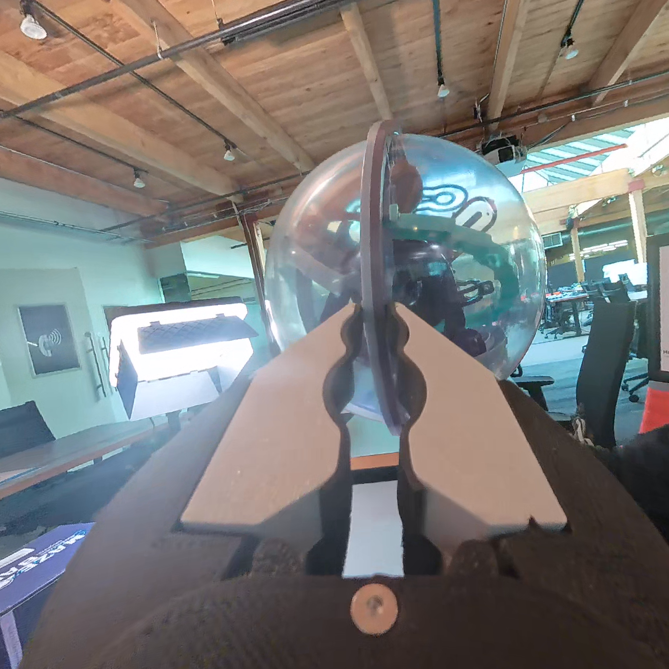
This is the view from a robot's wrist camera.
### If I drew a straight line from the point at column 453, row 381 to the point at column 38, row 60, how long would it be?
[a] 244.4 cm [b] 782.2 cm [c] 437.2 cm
[c]

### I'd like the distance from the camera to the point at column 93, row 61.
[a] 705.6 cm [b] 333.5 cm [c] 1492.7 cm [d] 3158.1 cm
[b]

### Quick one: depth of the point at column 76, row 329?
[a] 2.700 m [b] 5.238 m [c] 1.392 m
[b]

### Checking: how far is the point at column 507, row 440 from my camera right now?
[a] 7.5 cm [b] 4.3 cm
[a]

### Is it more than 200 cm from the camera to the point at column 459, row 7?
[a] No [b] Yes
[b]

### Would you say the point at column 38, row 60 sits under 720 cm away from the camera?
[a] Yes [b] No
[a]

